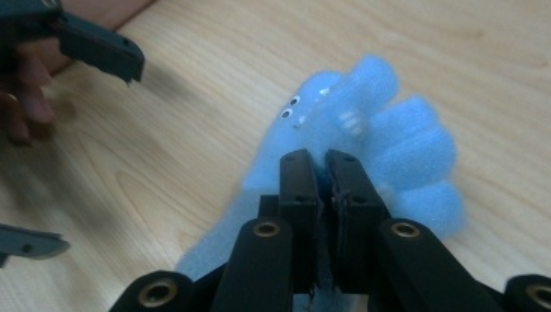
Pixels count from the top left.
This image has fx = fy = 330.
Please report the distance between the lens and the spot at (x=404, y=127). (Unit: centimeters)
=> Estimated at 11.1 cm.
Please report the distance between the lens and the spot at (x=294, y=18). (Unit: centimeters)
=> Estimated at 24.4 cm.
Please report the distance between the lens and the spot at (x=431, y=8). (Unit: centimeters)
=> Estimated at 23.4 cm.
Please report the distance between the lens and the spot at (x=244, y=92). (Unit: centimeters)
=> Estimated at 21.7 cm.
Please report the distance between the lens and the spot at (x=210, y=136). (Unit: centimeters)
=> Estimated at 20.4 cm.
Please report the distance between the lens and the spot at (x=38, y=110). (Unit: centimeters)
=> Estimated at 19.6 cm.
